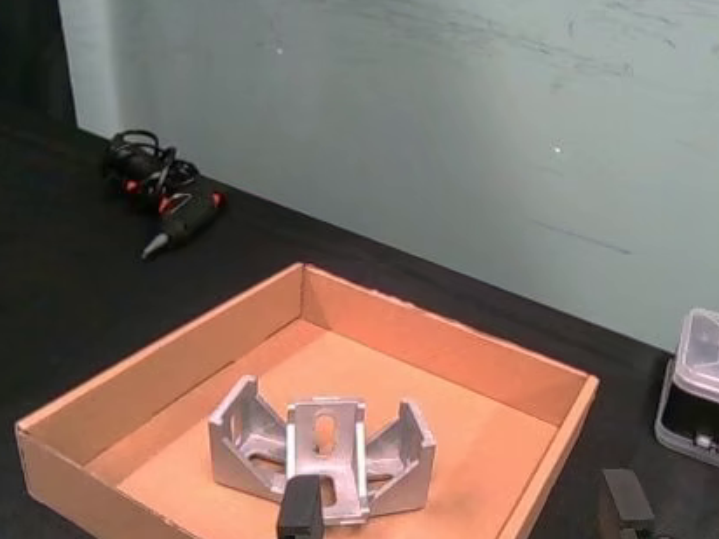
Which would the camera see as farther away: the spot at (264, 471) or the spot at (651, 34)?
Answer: The spot at (651, 34).
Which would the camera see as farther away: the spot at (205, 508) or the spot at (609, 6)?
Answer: The spot at (609, 6).
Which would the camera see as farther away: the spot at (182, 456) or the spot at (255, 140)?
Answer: The spot at (255, 140).
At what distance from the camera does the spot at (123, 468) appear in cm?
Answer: About 33.0 centimetres.
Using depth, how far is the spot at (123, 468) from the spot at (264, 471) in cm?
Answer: About 6.6 centimetres.
